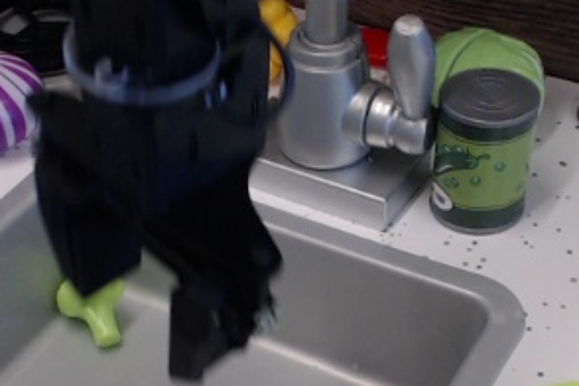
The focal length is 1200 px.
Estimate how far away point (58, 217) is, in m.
0.37
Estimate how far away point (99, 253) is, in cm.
39.4
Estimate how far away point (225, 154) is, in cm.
34.4
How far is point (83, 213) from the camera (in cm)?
37.5
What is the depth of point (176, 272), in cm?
35.8
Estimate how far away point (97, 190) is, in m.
0.37
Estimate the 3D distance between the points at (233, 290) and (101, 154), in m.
0.05
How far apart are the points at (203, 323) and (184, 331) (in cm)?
1.1
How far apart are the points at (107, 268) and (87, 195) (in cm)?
3.7
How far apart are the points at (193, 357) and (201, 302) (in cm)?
2.7
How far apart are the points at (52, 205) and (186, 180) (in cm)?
5.7
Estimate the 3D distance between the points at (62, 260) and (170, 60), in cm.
11.3
